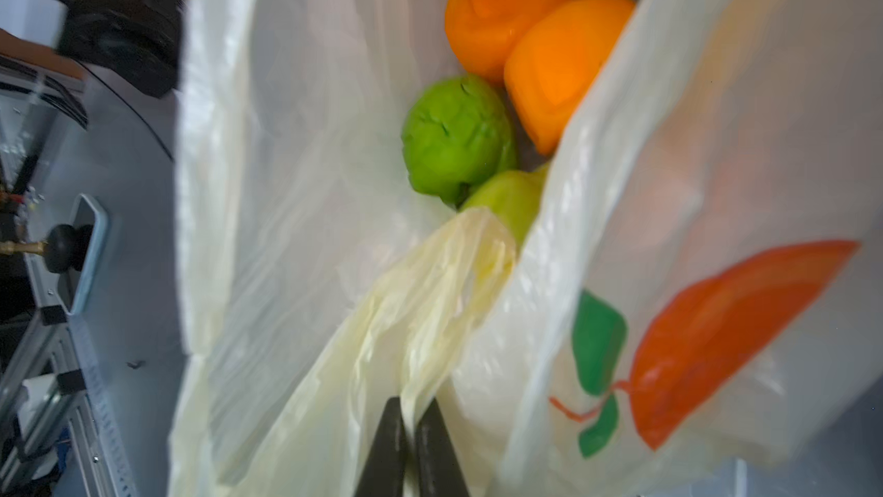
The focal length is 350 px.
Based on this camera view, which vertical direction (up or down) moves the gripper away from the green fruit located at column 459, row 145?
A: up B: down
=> B
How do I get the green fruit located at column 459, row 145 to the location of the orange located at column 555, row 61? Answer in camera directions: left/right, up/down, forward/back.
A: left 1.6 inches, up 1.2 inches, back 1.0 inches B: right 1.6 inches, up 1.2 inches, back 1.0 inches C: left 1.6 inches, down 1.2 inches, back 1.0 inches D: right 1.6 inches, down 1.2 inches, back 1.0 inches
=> B
